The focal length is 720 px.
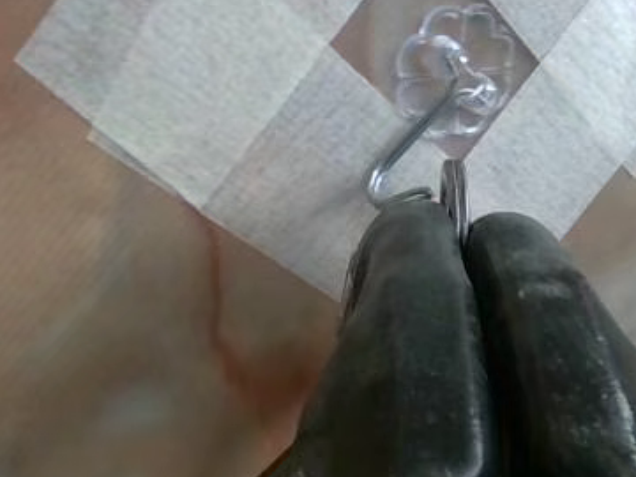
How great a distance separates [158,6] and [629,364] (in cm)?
7.8

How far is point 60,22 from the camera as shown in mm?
98

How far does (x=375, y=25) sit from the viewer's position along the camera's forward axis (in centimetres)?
11.3

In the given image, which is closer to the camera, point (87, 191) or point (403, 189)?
point (87, 191)

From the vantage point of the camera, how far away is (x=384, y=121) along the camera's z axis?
0.398ft

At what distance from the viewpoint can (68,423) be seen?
123 millimetres

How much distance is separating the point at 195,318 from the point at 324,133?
1.51 inches

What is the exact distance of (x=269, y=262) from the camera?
0.124m

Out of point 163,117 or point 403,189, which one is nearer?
point 163,117

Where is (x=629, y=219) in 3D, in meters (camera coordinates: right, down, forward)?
(0.069, -0.004, 0.152)

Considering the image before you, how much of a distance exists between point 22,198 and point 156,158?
0.77 inches

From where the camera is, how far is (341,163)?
0.122m

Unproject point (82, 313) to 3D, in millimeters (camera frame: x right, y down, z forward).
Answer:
(-37, 12, 116)

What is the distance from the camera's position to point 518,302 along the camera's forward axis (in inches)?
3.08

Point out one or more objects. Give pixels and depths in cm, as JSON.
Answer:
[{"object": "taped hook", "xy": [405, 142], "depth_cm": 12.5}]

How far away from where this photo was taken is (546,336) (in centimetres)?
6.7

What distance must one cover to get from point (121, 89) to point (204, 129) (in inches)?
0.53
